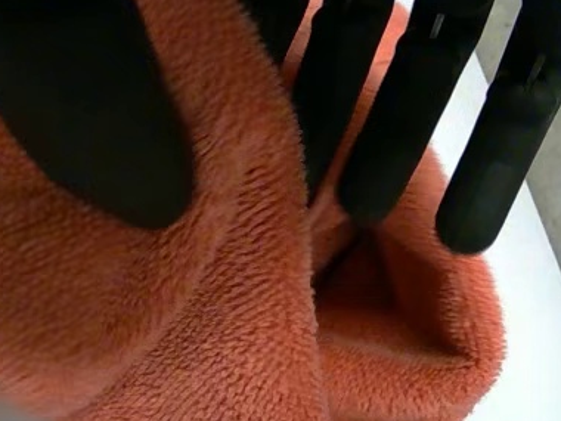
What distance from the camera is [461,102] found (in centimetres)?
51.7

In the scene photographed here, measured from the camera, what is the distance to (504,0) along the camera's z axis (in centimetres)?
59.8

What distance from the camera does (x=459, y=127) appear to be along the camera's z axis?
1.601ft

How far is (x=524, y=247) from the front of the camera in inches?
18.93

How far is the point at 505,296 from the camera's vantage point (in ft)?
1.319

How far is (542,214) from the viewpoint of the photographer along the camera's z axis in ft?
1.798
